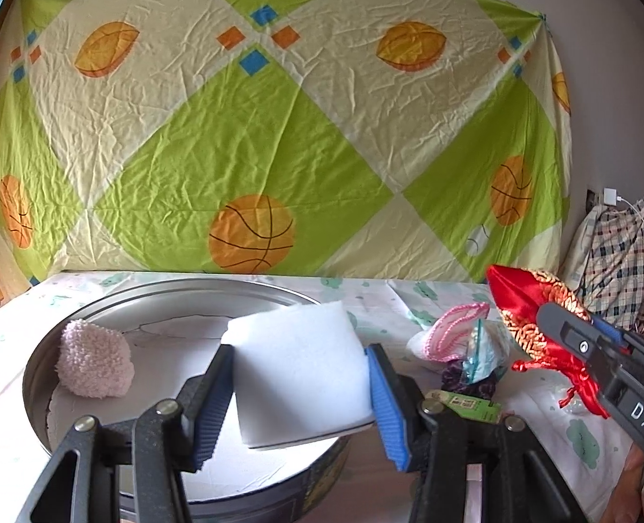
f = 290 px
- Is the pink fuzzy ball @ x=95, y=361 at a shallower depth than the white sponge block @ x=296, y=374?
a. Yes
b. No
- b
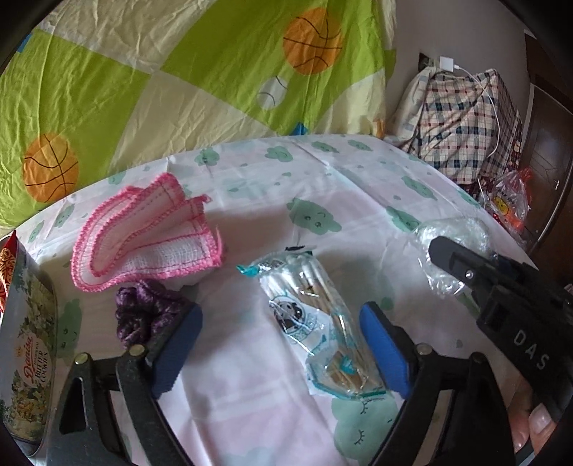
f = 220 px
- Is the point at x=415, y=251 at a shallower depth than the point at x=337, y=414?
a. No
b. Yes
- a
